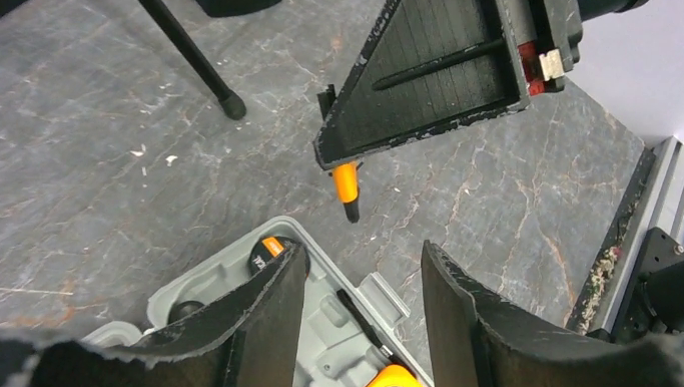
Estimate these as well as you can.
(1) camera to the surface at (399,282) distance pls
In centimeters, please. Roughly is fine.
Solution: 36 centimeters
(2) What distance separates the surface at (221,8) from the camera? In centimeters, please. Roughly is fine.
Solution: 45 centimeters
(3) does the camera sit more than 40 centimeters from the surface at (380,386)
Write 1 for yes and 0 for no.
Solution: 0
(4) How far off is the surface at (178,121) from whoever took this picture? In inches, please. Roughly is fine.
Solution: 15 inches
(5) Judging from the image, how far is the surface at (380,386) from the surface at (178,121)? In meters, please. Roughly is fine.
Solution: 0.27 meters
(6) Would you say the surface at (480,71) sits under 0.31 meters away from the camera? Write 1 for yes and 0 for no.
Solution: 1
